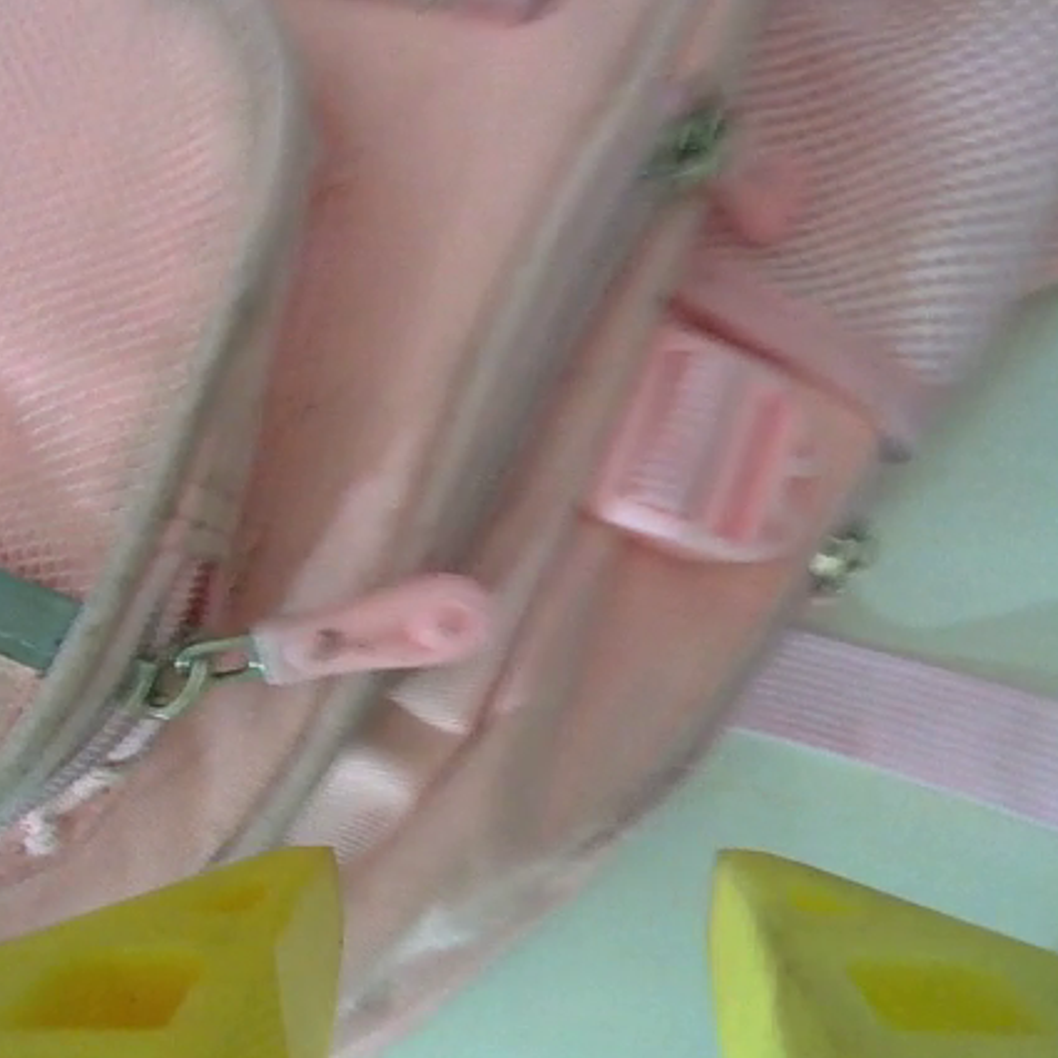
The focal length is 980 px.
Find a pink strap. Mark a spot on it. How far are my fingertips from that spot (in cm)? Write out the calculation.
Where the fingertips would meet: pixel (526, 897), depth ≈ 9.4 cm
Pink strap: pixel (1016, 760), depth ≈ 20.7 cm
Forward = object depth − fingertip depth = 20.7 − 9.4 = 11.3 cm
Right of the fingertips ≈ 10.6 cm
Down from the fingertips ≈ 1.2 cm
Straight-line distance = √(forward² + right² + down²) = √(11.3² + 10.6² + 1.2²) = 15.5 cm
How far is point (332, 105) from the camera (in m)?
0.144
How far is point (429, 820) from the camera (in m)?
0.152
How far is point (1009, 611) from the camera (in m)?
0.210
